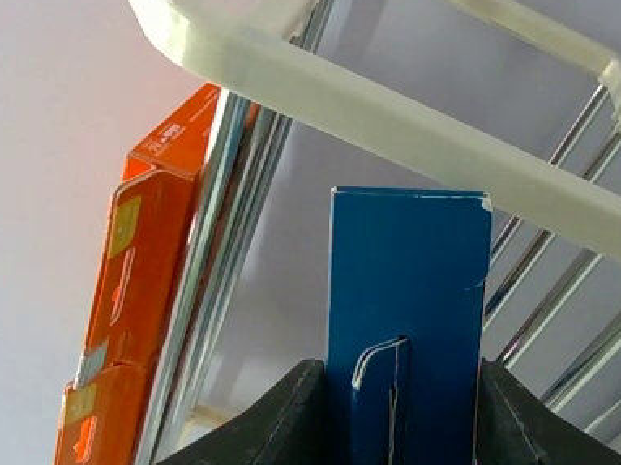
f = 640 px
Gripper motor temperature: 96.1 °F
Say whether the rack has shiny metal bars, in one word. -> Yes
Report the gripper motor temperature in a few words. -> 96.1 °F
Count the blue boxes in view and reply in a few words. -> One blue box
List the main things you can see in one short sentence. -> A blue box between black gripper fingers, orange boxes, and a rack with metal bars and pale plastic edges are in view.
From where this photo was taken, how far away is the held blue pack at 406,273? -> 5.1 in
